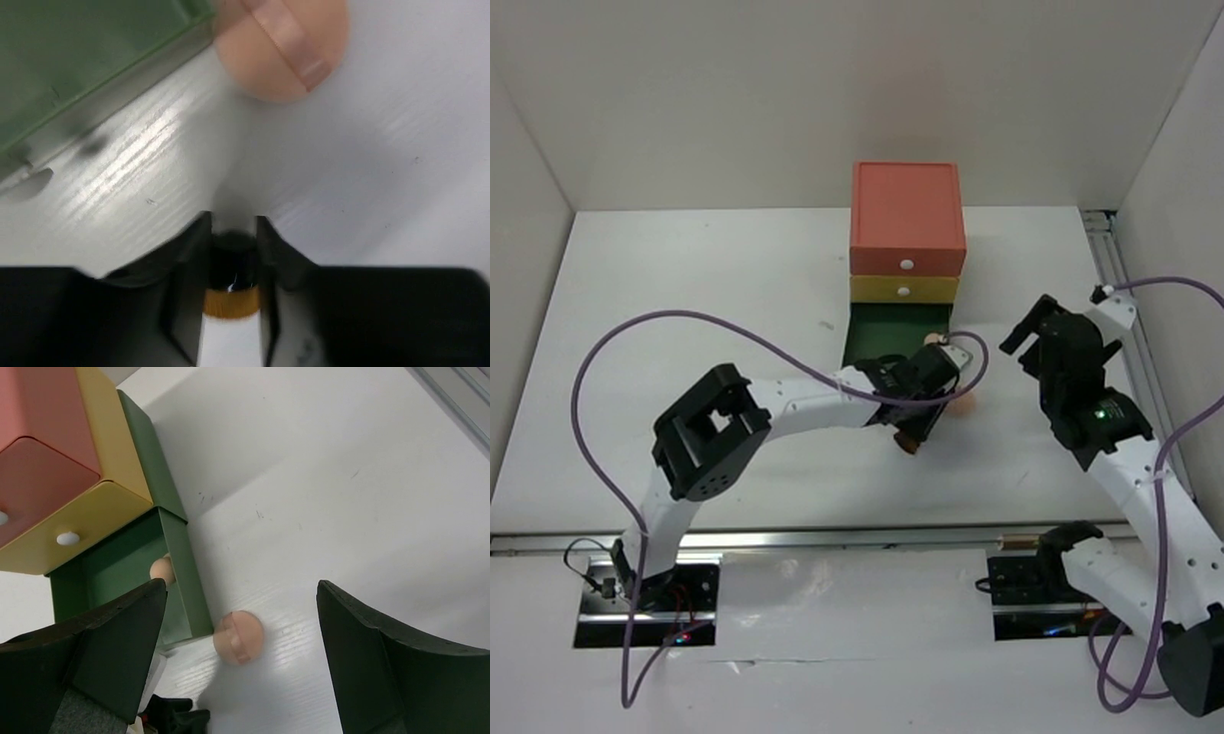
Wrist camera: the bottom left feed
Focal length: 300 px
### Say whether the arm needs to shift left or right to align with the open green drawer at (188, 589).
left

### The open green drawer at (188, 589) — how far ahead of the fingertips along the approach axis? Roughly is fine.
4 inches

